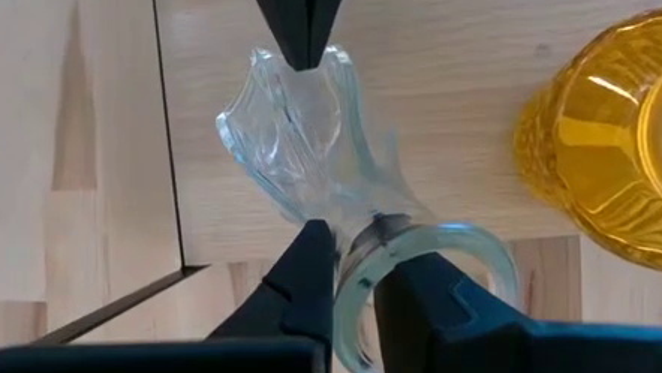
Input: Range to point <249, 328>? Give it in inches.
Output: 2.4 in
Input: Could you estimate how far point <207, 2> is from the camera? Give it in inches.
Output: 8.9 in
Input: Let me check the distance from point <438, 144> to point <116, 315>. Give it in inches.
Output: 8.5 in
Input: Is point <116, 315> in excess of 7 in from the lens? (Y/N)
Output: Y
